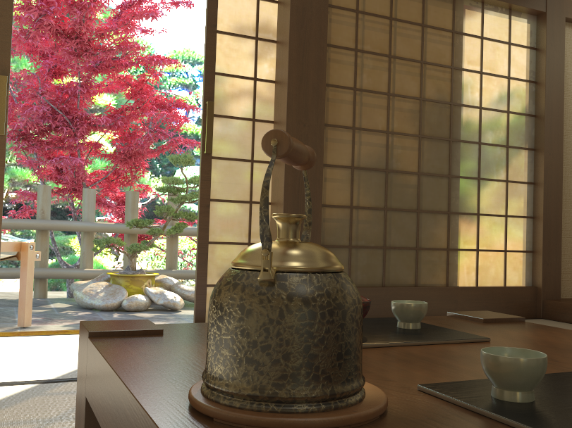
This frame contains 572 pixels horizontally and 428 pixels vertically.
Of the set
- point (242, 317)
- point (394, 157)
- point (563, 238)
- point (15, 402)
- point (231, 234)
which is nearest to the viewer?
point (242, 317)

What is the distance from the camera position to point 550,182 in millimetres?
4506

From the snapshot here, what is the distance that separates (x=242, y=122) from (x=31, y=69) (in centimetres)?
645

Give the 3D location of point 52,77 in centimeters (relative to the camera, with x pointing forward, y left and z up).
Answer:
(654, 243, 143)

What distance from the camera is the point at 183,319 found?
14.9 ft

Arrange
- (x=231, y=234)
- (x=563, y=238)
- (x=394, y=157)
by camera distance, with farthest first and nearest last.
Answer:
(x=563, y=238), (x=394, y=157), (x=231, y=234)

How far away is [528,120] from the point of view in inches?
179

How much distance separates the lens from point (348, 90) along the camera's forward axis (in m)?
3.93

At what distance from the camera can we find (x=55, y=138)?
20.7ft

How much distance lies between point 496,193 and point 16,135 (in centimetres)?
448

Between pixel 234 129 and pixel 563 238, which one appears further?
pixel 563 238

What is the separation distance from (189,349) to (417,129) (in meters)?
3.41

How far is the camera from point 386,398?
68 centimetres

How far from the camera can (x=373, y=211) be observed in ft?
13.1

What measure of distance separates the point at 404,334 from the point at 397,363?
9.7 inches

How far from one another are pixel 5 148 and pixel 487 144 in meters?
3.09

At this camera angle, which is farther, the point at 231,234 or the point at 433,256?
the point at 433,256

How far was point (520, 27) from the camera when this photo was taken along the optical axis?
4539mm

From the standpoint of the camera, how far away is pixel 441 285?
4.20 m

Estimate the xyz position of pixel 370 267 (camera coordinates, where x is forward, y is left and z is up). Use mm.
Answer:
(3976, -539, -339)

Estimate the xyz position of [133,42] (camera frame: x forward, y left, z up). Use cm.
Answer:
(613, 149, 168)

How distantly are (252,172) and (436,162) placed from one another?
1297 millimetres

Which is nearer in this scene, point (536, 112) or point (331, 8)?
point (331, 8)
